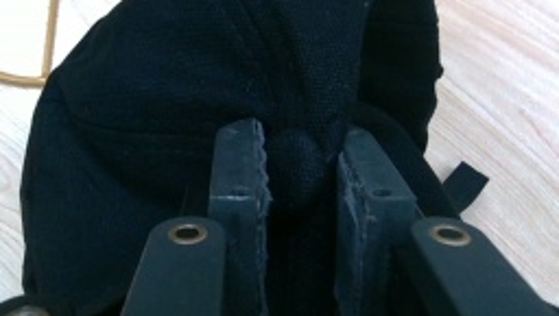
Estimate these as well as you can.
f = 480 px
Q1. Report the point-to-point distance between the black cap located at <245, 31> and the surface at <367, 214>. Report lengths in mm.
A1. 55 mm

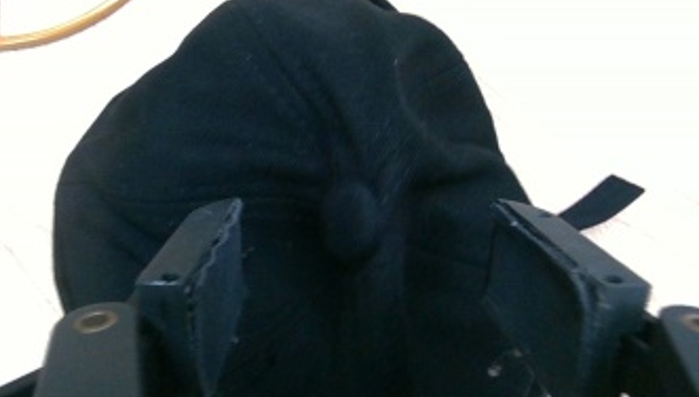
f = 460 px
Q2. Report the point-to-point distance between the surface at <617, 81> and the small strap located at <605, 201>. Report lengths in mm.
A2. 64 mm

